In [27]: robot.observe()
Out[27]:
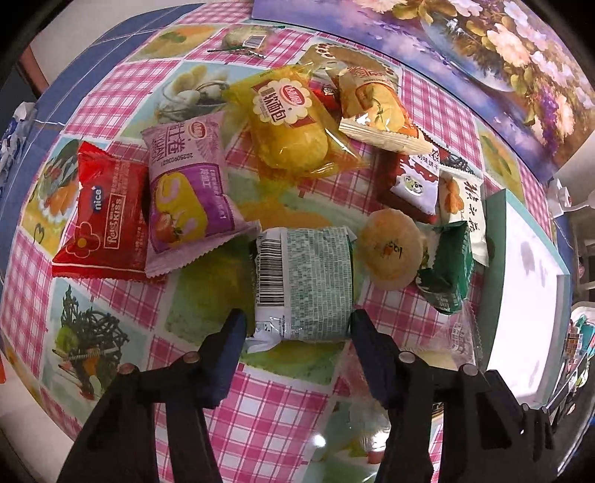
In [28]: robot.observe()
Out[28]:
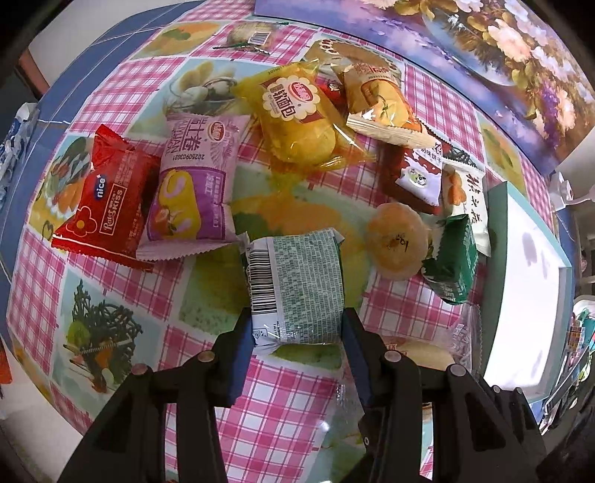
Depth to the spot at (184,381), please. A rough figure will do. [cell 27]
6 centimetres
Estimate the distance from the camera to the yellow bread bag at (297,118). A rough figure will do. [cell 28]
12 centimetres
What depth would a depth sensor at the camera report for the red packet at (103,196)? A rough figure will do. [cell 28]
9 centimetres
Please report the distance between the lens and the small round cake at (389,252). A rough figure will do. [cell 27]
12 centimetres
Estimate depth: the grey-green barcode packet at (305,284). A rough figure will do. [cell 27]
11 centimetres
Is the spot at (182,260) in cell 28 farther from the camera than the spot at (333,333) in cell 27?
yes
